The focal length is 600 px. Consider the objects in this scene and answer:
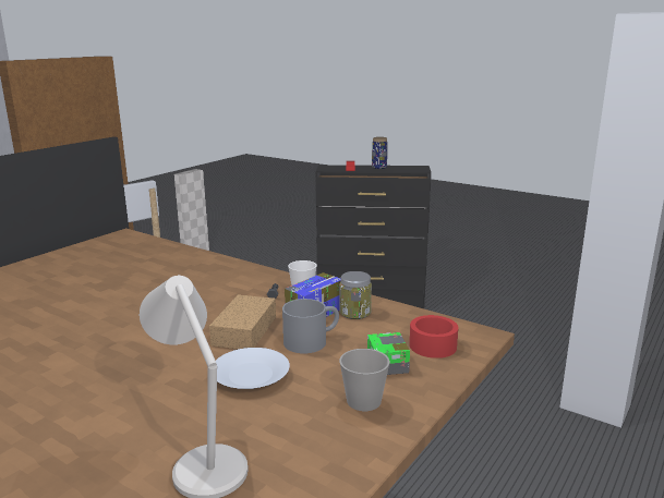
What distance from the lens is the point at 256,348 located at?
1.22m

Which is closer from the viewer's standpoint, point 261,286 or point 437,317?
point 437,317

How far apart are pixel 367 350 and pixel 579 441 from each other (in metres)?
1.52

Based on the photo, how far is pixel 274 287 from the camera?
151.4 centimetres

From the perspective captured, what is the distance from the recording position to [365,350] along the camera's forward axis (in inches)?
42.99

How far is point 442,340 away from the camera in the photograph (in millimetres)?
1210

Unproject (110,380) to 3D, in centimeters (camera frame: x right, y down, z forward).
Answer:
(-42.3, 25.2, 114.4)

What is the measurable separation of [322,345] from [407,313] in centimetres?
25.8

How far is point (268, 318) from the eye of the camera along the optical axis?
1.34m

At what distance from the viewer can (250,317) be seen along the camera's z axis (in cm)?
128.7

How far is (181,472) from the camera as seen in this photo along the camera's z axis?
0.88 meters

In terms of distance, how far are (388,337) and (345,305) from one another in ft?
0.66

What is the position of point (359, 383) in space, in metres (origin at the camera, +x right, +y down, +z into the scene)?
(0.046, 0.227, 1.024)

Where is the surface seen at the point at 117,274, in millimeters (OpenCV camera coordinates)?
(-592, 70, 1651)

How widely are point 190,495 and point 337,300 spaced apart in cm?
64.7

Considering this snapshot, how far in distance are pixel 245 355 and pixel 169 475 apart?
1.116 feet

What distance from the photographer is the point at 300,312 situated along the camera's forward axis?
51.34 inches

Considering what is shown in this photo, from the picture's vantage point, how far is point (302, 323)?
1217 millimetres

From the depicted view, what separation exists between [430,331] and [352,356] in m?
0.27
